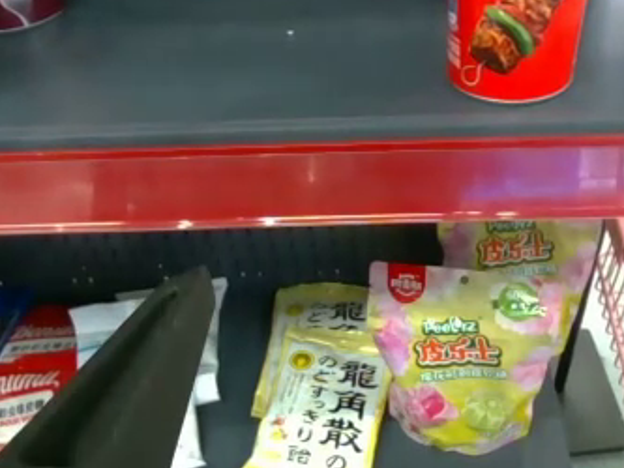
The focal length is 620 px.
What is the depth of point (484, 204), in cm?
30.6
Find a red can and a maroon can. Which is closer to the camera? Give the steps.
Red can: at (516, 10), depth ≈ 27.4 cm
Maroon can: at (2, 0), depth ≈ 37.8 cm
Comparison: 27.4 < 37.8
Answer: red can
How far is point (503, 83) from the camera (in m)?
0.299
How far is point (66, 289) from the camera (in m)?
0.789
